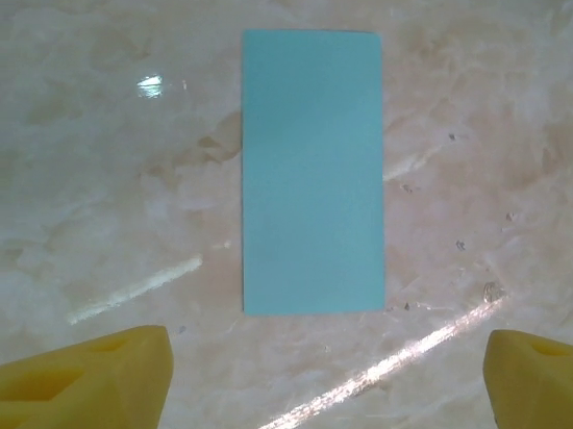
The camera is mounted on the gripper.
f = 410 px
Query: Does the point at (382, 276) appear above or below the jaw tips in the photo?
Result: above
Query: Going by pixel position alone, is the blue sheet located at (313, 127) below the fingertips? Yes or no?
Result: no
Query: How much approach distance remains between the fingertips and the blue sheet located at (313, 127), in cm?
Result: 20.6
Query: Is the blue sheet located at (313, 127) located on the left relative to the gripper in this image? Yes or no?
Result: yes
